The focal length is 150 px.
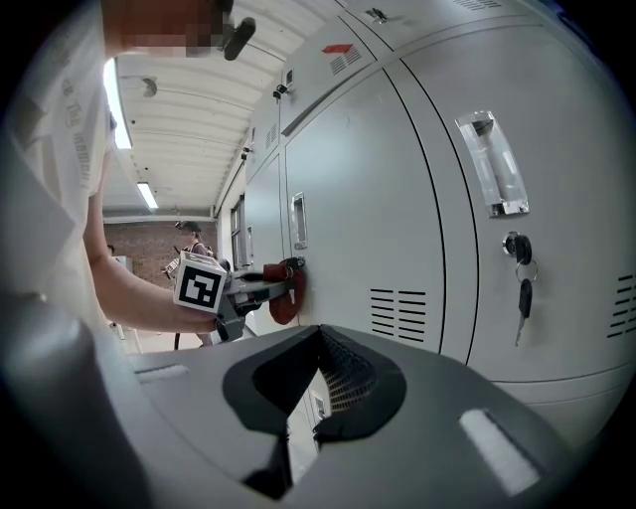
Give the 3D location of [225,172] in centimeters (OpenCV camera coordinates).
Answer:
(-178.4, -152.4, 234.7)

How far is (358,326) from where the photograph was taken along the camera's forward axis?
19.4 centimetres

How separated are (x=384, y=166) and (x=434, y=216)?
0.081 meters

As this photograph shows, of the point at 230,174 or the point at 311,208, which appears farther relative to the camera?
the point at 230,174

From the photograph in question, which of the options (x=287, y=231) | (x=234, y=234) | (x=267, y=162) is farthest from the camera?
(x=234, y=234)

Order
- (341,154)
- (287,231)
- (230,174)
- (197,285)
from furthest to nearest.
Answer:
(230,174), (287,231), (341,154), (197,285)

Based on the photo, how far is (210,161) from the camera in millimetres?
1943

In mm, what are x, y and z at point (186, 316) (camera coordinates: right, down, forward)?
(-206, 97, 175)

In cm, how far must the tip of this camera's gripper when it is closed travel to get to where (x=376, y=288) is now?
10.1

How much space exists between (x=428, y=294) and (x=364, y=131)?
0.213 metres

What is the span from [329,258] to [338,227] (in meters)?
0.050

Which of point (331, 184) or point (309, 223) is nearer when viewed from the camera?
point (331, 184)

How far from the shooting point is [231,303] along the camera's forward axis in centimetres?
20.5

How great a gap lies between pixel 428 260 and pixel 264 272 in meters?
0.246

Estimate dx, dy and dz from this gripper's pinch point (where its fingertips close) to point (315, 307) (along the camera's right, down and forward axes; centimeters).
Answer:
(-0.1, 4.4, 15.3)

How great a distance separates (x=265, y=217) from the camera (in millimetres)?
390

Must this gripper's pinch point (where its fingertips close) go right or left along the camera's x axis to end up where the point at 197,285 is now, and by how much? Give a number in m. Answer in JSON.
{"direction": "left", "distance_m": 0.154}

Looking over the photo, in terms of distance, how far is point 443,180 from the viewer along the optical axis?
0.110 m

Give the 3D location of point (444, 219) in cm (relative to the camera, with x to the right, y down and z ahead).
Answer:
(11.6, -3.2, 11.4)

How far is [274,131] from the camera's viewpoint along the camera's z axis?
34.9cm

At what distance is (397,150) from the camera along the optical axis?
0.138 metres

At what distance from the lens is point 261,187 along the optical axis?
408mm

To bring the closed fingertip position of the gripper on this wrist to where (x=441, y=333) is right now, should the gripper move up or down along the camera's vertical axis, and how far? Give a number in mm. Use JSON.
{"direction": "down", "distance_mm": 28}

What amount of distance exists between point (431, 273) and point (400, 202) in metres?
0.080

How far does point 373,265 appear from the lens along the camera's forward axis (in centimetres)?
17.5

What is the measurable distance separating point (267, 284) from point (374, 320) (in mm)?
174

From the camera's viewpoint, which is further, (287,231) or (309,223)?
(287,231)
